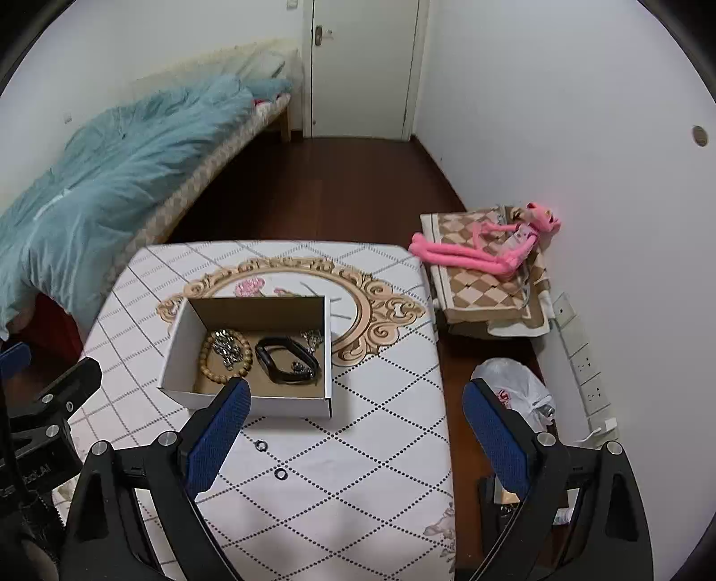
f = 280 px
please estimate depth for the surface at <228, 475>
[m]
About 0.236 meters.
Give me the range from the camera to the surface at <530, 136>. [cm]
About 67.6 centimeters.
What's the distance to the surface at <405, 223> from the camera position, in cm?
About 130.6 centimeters.
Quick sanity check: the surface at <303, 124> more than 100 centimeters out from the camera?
Yes.
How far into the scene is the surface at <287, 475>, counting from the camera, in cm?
About 24.6 centimeters.
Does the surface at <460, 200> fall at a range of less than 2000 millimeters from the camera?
Yes.
